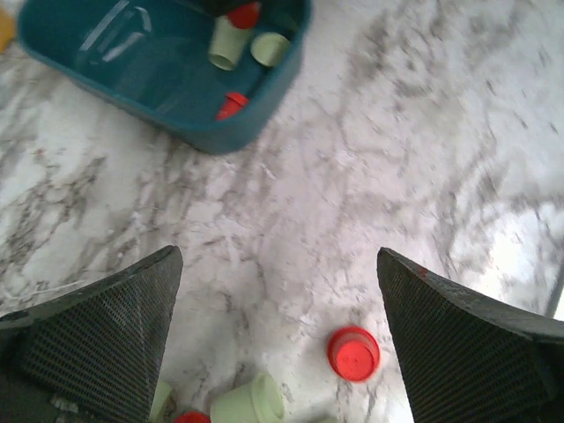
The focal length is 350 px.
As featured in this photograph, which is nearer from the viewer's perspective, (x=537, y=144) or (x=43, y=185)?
(x=537, y=144)

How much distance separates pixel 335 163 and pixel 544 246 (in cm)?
17.2

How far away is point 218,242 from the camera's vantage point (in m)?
0.28

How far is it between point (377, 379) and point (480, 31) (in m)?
0.32

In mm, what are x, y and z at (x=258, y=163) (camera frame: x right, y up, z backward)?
(-20, 43, -303)

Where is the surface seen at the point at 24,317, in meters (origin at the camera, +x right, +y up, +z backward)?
(-0.056, -0.023, -0.074)

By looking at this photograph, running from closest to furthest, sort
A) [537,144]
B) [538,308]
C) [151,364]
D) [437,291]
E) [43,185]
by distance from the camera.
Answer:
[437,291] < [151,364] < [538,308] < [537,144] < [43,185]

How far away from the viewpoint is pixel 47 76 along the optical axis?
1.174 feet

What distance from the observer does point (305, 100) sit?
0.32m

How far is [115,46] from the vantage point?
1.162ft

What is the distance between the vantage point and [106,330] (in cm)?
8.8

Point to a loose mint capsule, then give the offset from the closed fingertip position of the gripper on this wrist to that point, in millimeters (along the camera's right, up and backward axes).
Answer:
[250, 403], offset (-14, -104, -69)

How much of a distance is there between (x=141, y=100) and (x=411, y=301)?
31.4cm

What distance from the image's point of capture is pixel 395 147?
29.5 centimetres

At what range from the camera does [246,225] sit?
0.29m

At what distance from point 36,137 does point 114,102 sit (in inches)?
3.97

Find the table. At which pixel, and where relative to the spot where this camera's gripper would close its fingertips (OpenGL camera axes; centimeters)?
[371,158], offset (8.3, 6.4, -14.5)

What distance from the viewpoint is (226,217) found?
29.1 centimetres

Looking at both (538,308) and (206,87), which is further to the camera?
(206,87)
